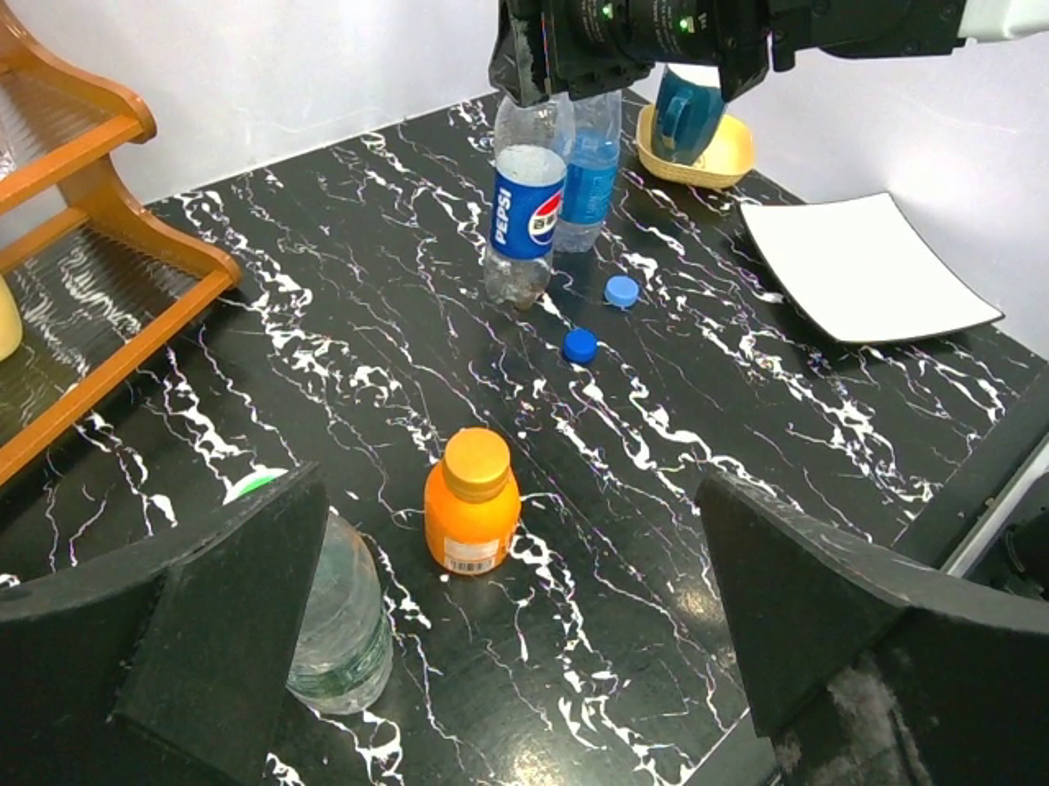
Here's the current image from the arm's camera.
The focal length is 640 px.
Please work out how wide the orange bottle at (471, 490) is.

The orange bottle at (471, 490): about 60 mm.

Give me the direct distance from the cap at (581, 343) to the orange bottle at (471, 490).

Roughly 250 mm.

Which one is farther, camera-wise: the cap at (581, 343) or the orange bottle at (471, 490)?

The cap is further.

